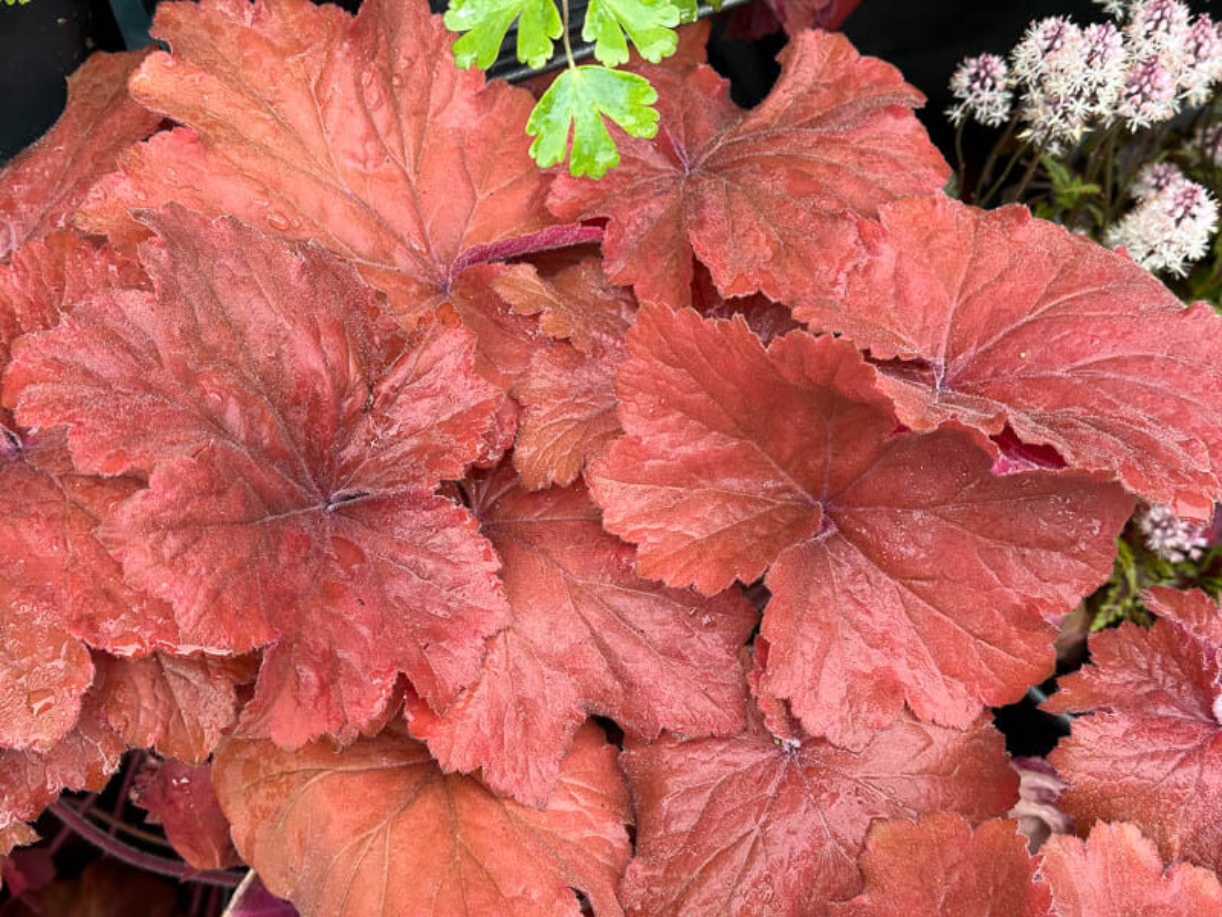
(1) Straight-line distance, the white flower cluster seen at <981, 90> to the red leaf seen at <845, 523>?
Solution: 15.2 centimeters or so.
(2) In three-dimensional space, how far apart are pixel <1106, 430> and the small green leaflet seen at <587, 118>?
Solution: 12.1 centimeters or so.
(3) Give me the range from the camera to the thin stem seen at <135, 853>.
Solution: Somewhere near 41.7 centimeters.
